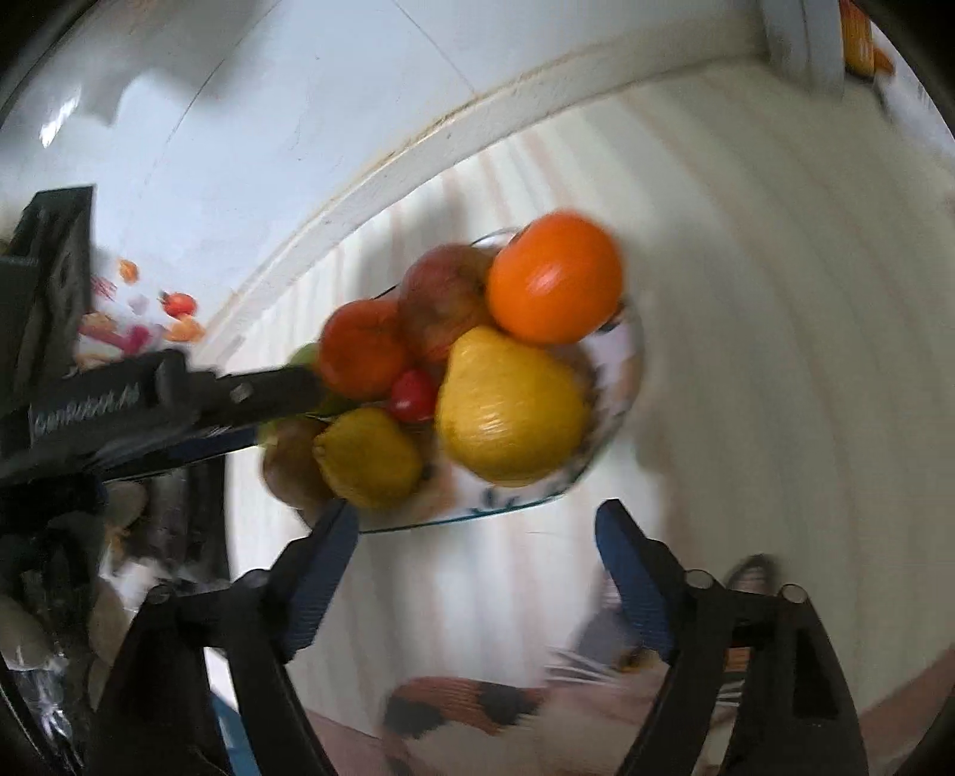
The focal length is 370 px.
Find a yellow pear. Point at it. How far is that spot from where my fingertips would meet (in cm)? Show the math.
Where the fingertips would meet: pixel (478, 507), depth ≈ 12.9 cm
Yellow pear: pixel (512, 416), depth ≈ 13.6 cm
Forward = object depth - fingertip depth = 13.6 - 12.9 = 0.7 cm
Right of the fingertips ≈ 1.3 cm
Down from the fingertips ≈ -3.3 cm
Total distance = √(forward² + right² + down²) = √(0.7² + 1.3² + (-3.3)²) = 3.6 cm
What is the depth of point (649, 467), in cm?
16.1
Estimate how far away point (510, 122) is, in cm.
25.1
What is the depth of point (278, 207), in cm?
29.8
